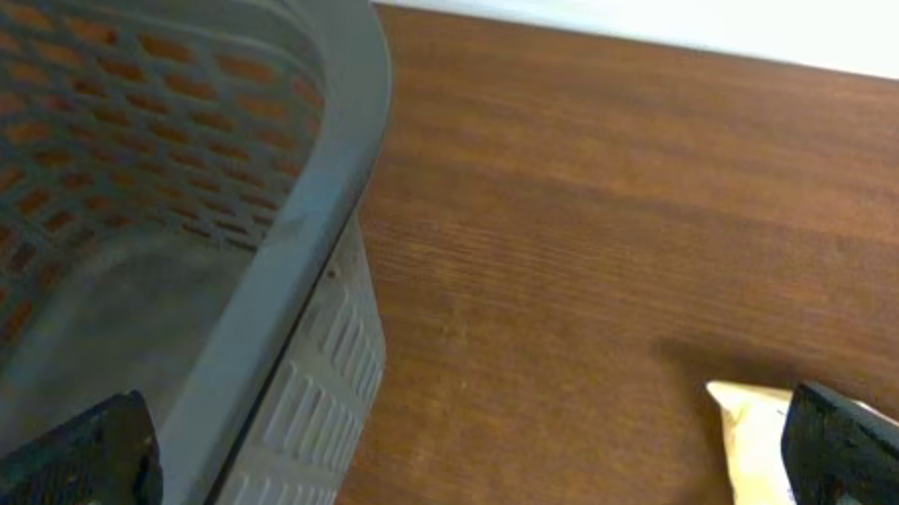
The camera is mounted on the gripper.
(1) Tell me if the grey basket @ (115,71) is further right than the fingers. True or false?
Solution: False
